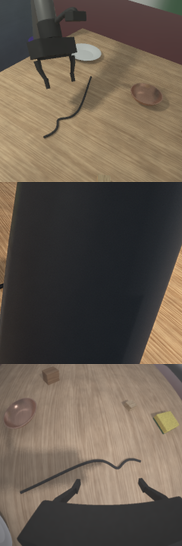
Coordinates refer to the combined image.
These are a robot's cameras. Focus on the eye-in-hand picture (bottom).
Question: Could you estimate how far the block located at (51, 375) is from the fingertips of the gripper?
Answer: 373 mm

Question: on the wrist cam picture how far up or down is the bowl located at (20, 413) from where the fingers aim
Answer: 133 mm up

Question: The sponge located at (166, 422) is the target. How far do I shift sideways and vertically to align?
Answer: 215 mm to the right, 104 mm up

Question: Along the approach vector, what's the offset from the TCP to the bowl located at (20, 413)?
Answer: 114 mm

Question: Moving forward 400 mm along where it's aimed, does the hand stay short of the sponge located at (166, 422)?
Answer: no

